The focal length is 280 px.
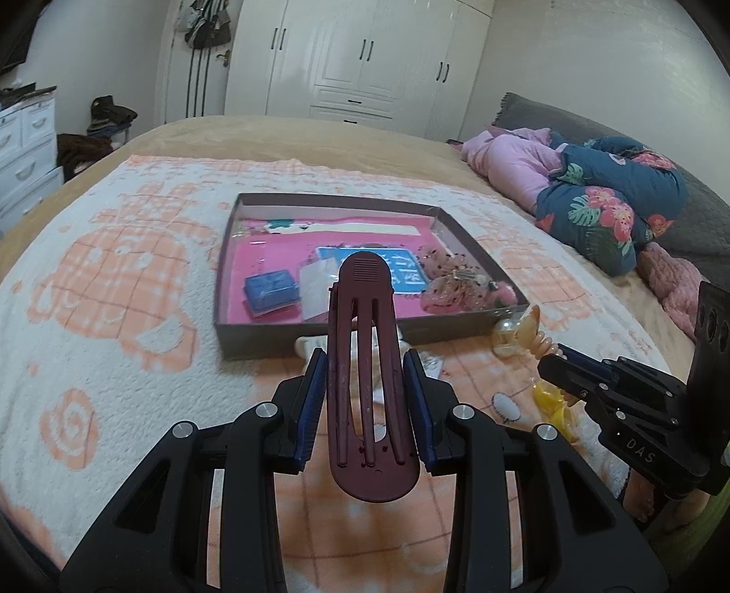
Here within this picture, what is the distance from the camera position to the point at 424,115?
2376 millimetres

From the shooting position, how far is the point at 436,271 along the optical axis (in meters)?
0.304

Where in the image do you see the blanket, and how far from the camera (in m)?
[134, 282], 0.212 m

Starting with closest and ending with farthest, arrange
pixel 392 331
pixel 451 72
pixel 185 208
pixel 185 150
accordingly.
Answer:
pixel 392 331 → pixel 185 208 → pixel 185 150 → pixel 451 72

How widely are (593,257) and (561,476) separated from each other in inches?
31.32

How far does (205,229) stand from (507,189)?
90.4 centimetres

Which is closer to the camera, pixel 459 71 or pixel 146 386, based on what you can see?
pixel 146 386

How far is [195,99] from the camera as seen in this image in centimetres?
204.9

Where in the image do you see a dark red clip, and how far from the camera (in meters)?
[364, 347], 0.115 meters

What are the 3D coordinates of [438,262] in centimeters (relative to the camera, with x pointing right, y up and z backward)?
(8.2, 3.8, -31.0)

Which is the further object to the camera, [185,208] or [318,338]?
[185,208]

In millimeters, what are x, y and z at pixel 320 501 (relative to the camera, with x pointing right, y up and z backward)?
(-25, -116, -128)

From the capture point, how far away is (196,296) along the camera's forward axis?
8.98 inches

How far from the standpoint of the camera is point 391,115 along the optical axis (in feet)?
7.619

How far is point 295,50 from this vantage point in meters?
1.701

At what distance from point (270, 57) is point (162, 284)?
259.2 centimetres

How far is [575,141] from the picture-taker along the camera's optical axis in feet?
3.701

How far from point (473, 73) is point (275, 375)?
326.5 cm

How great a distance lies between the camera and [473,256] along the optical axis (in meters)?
0.359
